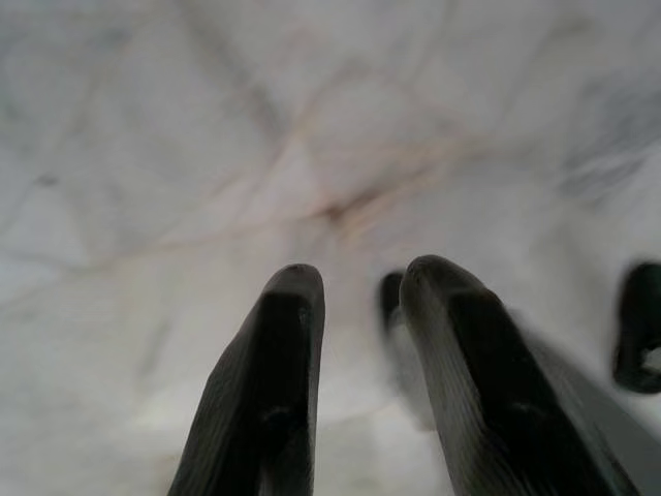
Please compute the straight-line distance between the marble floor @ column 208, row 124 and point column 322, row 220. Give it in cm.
around 27.4 centimeters
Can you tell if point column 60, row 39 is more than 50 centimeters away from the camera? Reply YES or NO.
YES
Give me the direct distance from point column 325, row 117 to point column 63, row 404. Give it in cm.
around 70.6 centimeters
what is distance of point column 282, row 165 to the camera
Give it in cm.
around 68.2 centimeters
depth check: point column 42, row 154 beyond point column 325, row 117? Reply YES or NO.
YES
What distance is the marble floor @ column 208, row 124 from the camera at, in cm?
around 73.5 centimeters
